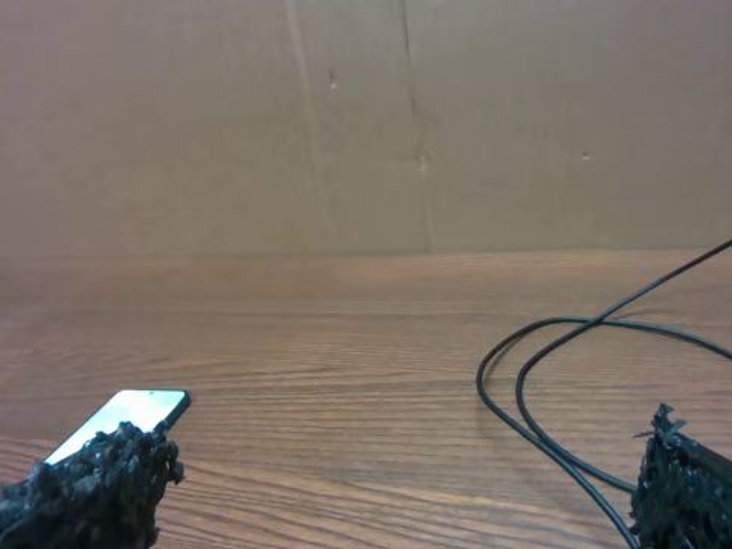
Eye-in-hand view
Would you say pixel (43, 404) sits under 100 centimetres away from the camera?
yes
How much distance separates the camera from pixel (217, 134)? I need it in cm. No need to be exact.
69 centimetres
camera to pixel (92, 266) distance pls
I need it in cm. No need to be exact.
83 centimetres
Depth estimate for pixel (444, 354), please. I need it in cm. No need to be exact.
44 centimetres
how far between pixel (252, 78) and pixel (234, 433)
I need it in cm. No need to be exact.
45 centimetres
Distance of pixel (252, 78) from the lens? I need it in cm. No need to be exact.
64 centimetres
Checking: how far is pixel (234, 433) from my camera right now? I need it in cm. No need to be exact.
40 centimetres
